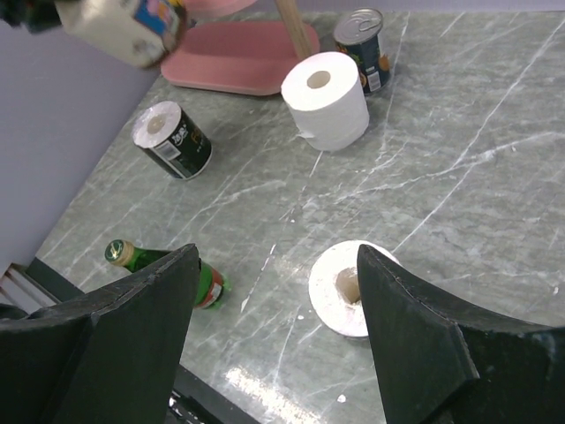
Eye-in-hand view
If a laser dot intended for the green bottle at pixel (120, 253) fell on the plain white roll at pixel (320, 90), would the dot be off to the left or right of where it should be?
Right.
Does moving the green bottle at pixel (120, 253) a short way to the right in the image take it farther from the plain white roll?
No.
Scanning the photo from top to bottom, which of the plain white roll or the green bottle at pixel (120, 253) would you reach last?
The green bottle.
